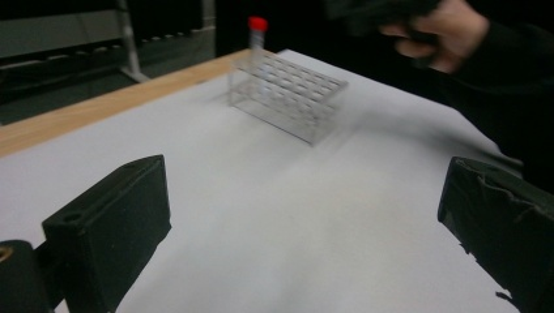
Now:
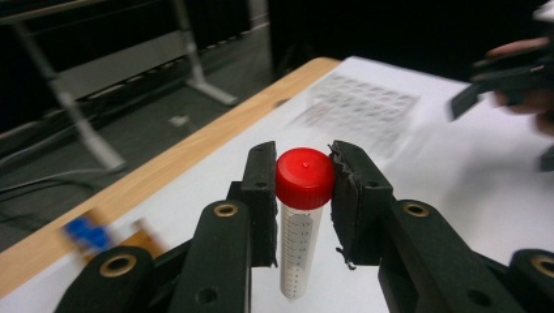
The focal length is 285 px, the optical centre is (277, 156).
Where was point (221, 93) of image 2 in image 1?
hidden
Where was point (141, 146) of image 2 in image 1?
hidden
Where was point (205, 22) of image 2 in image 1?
[151, 11]
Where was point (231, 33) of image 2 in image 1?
[180, 28]
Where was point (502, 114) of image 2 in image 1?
[427, 118]
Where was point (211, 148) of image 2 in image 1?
[102, 118]
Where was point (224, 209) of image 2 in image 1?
on the gripper
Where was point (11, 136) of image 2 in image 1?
out of view
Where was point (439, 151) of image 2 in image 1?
[365, 146]
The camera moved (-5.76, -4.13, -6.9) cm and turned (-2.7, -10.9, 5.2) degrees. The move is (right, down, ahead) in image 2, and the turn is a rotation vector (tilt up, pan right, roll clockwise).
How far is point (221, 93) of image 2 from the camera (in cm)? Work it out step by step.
Same point in image 1: hidden, so can't triangulate
Depth by eye ≈ 182.4 cm
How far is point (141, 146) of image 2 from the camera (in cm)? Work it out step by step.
Same point in image 1: hidden, so can't triangulate
Depth by eye ≈ 152.2 cm
